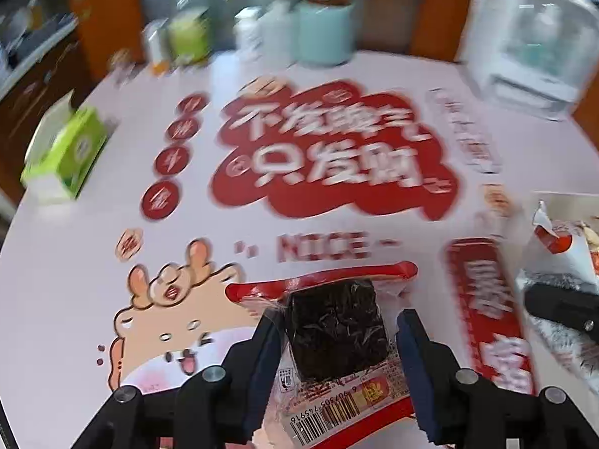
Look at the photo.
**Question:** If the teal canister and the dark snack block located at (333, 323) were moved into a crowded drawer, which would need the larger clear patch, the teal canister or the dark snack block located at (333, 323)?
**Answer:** the teal canister

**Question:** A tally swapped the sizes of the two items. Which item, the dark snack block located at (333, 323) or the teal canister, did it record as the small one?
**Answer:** the teal canister

